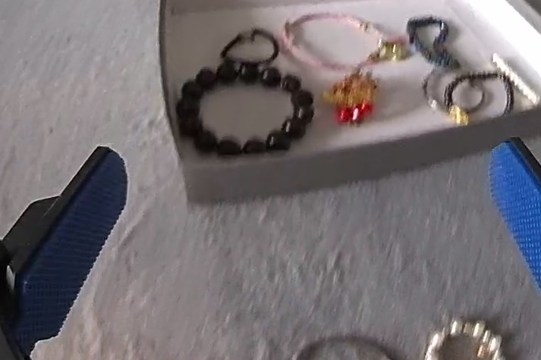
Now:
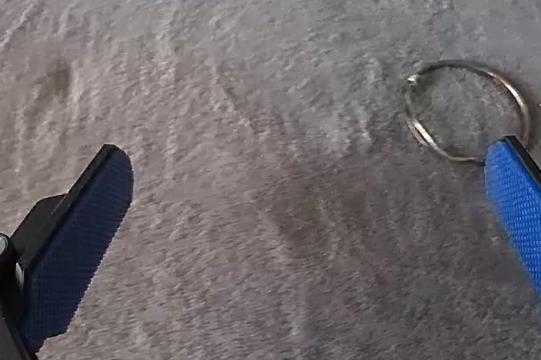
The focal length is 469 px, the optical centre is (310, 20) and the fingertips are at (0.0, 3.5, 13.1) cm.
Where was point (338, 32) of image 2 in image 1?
[234, 312]
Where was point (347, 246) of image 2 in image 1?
out of view
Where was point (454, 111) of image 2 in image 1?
out of view
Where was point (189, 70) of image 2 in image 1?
[111, 344]
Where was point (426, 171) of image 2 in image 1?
out of view
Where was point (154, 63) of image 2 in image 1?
[83, 335]
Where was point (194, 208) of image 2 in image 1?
out of view
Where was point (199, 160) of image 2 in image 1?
out of view
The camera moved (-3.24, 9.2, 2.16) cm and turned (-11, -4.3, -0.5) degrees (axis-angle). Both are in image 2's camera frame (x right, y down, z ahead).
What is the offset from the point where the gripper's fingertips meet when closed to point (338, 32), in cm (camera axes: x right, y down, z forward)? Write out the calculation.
In image 1: (234, 312)
Lens distortion: too large to triangulate
Depth ≈ 18.5 cm
Right of the camera = (x − centre x) × depth / focal length = (338 − 310) × 18.5 / 469 = 1.1 cm
Down from the camera = (y − centre y) × depth / focal length = (32 − 20) × 18.5 / 469 = 0.5 cm
Offset = (right, down, depth) − fingertips = (1.1, 0.5, 18.5) − (0.0, 3.5, 13.1) = (1.1, -3.0, 5.4) cm
Is that point where the fingertips would close? no
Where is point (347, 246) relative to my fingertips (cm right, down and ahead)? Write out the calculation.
In image 1: out of view, so can't triangulate
Depth ≈ 12.3 cm
Right of the camera ≈ 1.1 cm
Down from the camera ≈ 6.5 cm
Offset = (right, down, depth) − fingertips = (1.1, 6.5, 12.3) − (0.0, 3.5, 13.1) = (1.1, 3.0, -0.8) cm
Is that point where the fingertips would close? no
